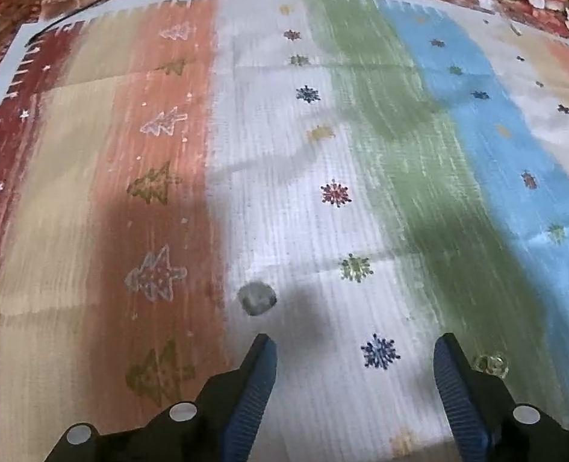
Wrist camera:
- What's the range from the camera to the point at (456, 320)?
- 22.0cm.
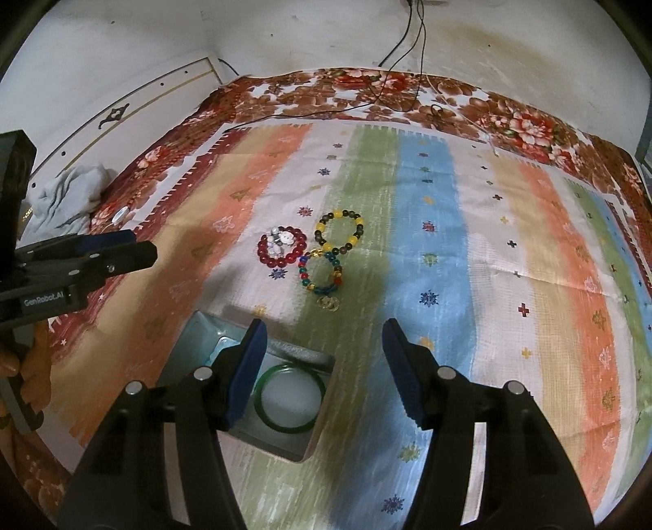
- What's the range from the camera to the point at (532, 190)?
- 39.4cm.
